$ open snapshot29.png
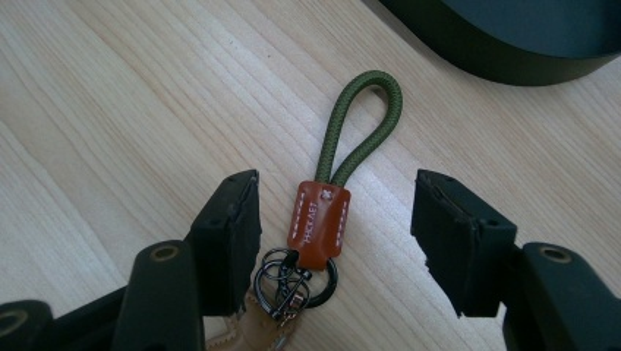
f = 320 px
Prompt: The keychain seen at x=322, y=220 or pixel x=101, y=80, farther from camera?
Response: pixel x=101, y=80

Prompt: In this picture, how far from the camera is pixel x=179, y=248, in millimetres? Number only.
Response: 68

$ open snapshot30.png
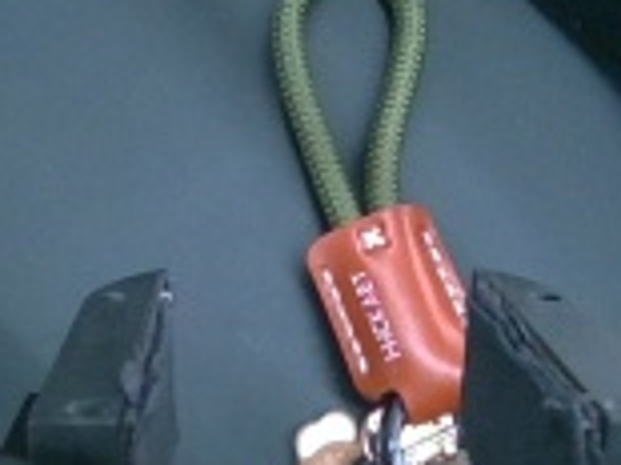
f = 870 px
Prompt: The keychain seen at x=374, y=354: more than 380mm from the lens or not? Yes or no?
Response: no

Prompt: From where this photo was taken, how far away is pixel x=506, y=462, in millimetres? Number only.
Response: 90

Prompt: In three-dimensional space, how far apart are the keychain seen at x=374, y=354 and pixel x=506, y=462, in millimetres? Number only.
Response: 72

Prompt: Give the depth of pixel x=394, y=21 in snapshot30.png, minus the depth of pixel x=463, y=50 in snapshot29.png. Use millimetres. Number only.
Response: 31

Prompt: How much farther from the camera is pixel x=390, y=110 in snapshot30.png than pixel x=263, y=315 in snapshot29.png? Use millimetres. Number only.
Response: 42

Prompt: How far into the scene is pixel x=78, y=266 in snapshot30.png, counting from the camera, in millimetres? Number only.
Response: 173

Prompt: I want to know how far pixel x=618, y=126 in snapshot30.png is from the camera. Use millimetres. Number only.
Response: 194

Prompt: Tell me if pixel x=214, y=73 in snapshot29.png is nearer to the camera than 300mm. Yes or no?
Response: yes

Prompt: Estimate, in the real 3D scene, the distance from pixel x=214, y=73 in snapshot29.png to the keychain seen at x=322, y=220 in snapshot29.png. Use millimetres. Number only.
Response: 97

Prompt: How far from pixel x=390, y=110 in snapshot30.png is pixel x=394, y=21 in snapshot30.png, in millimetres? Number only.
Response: 21

